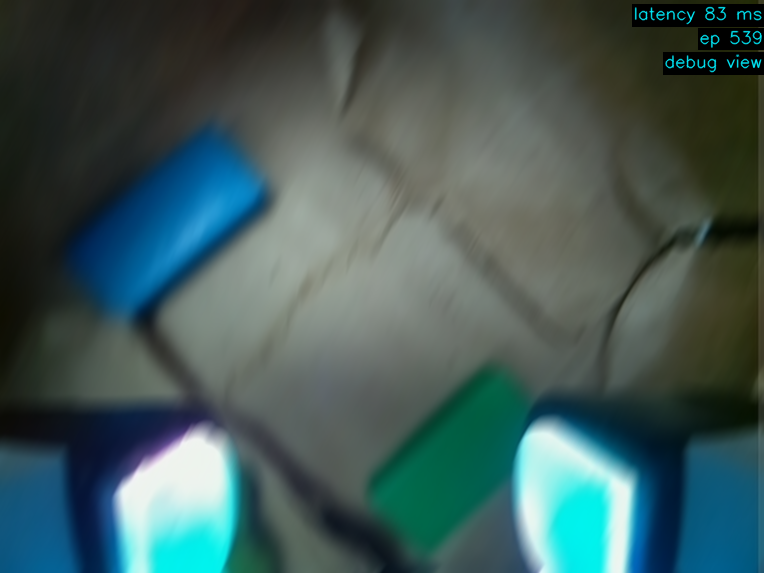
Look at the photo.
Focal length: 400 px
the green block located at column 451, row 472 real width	34 mm
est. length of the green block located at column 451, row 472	64 mm
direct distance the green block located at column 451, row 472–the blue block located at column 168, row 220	128 mm
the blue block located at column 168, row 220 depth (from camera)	128 mm
